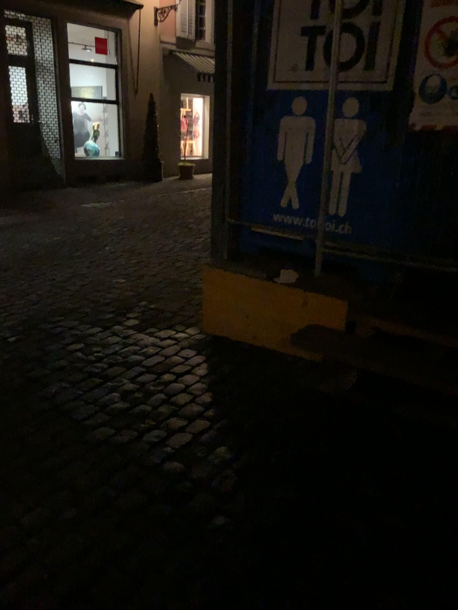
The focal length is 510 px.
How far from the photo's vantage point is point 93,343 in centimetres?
352

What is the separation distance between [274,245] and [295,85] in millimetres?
1025

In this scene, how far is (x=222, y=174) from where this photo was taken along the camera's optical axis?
3527 millimetres

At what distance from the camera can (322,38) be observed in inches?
107

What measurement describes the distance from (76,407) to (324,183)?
1878mm

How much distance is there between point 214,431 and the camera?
95.9 inches

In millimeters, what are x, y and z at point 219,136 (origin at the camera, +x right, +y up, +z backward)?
(-58, 1101, -3418)

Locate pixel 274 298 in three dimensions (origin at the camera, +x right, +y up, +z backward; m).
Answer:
(0.29, 0.00, -3.15)

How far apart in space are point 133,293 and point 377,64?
9.03 feet

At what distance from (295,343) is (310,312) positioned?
12.2 inches

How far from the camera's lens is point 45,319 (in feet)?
13.1

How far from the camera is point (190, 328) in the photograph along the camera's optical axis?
3.69 metres

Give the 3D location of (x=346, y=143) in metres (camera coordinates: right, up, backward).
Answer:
(0.65, 0.86, -2.79)

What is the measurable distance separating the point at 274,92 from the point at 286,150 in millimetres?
337

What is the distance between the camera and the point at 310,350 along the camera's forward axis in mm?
2756

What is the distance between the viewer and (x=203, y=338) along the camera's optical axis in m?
3.51

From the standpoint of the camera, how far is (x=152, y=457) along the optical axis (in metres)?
2.26
